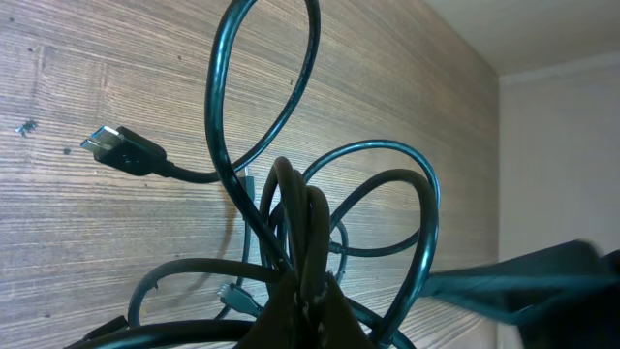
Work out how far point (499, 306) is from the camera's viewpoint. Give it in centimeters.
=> 16.0 centimeters, roughly.
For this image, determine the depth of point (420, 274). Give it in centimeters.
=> That's 10.5 centimeters.
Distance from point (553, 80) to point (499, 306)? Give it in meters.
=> 0.859 meters
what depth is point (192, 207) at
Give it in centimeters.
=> Maybe 27.9 centimeters.
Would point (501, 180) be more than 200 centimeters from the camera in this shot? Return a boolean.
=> false
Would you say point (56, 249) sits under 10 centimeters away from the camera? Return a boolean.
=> false
